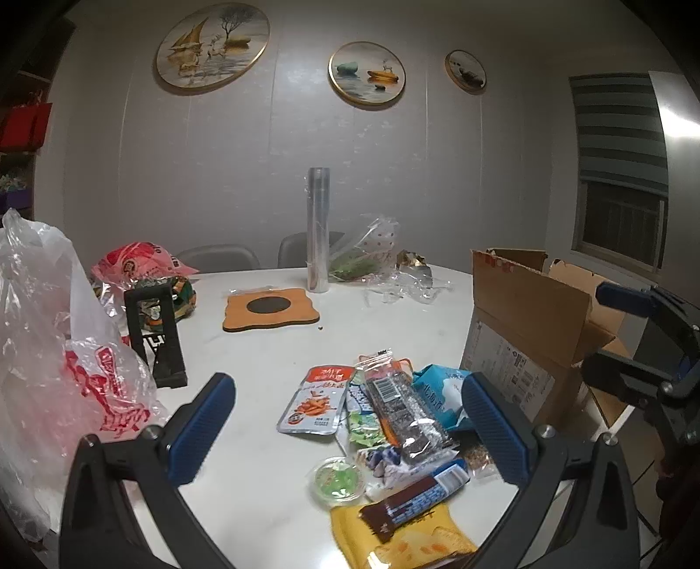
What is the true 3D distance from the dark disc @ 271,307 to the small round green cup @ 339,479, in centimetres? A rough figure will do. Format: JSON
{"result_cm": 42}

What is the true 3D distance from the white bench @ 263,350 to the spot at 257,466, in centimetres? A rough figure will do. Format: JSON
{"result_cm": 21}

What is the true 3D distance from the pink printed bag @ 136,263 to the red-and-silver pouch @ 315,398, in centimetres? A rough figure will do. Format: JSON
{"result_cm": 58}

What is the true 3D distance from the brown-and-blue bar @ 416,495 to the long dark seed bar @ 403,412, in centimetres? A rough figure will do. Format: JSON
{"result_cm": 8}

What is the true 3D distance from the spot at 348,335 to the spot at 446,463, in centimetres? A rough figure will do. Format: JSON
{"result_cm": 30}

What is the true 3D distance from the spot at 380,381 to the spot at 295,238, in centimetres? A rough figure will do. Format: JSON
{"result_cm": 95}

